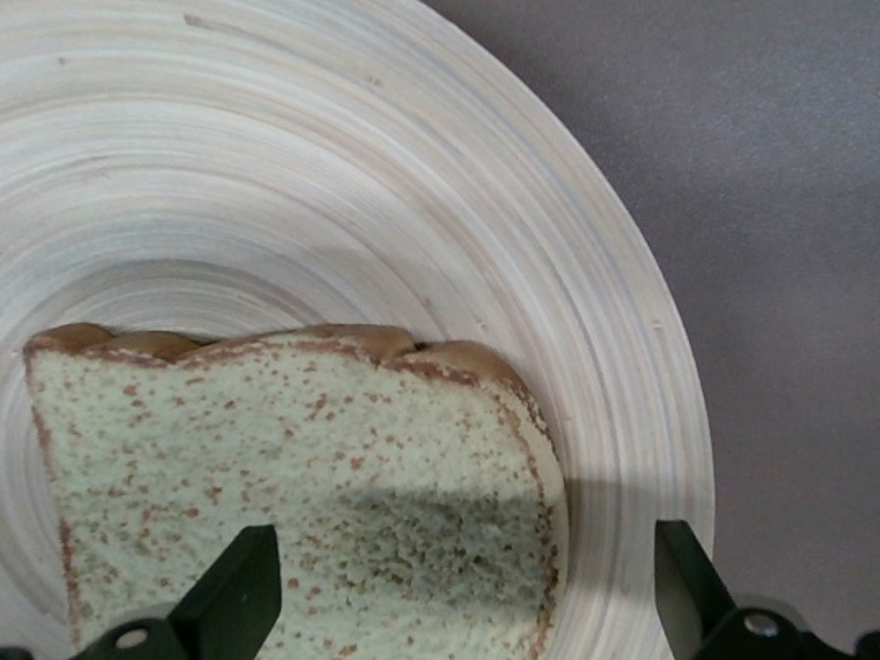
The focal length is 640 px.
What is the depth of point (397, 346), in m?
0.168
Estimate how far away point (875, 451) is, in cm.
19.3
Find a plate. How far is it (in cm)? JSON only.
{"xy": [239, 139], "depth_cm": 15.6}
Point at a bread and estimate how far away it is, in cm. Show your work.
Position in the image: (397, 460)
Opposite edges: (59, 508), (565, 511)
Span in pixels = √((565 - 59)² + (511 - 508)²) = 506 px
Physical span ≈ 14.1 cm
Depth = focal length · physical span / span in pixels = 640 · 14.1 / 506 = 17.8 cm
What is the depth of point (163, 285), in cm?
17.6
